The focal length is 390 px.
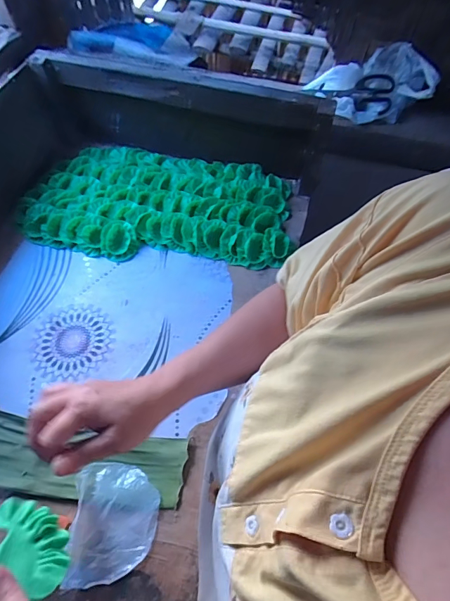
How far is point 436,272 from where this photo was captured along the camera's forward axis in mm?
218

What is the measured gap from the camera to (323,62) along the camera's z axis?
2.558 ft

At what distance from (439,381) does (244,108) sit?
23.68 inches

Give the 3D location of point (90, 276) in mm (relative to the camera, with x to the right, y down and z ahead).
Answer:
(-235, -42, 689)

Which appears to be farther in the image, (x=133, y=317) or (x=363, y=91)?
(x=363, y=91)

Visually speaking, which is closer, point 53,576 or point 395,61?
point 53,576

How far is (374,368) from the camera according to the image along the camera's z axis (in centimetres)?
23.4

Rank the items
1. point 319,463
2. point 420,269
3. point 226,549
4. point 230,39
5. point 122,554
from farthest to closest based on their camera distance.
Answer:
point 230,39
point 122,554
point 226,549
point 319,463
point 420,269

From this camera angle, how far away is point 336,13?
646 millimetres

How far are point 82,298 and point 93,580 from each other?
401mm

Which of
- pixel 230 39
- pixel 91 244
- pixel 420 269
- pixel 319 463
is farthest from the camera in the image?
pixel 230 39

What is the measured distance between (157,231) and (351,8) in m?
0.479

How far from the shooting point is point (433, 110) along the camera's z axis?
2.378ft

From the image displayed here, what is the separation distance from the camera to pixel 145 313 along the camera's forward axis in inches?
25.73

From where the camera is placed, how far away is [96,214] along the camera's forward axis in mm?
717

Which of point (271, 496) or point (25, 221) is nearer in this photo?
point (271, 496)

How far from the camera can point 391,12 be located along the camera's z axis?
0.659 m

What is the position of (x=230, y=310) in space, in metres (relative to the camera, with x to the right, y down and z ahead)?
(0.010, 0.017, 0.662)

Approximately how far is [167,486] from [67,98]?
0.720 meters

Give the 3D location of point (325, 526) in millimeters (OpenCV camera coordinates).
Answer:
(55, 124, 217)

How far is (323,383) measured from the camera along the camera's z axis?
0.853 feet

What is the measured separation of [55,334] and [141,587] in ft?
1.225

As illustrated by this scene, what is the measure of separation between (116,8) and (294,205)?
0.537 metres
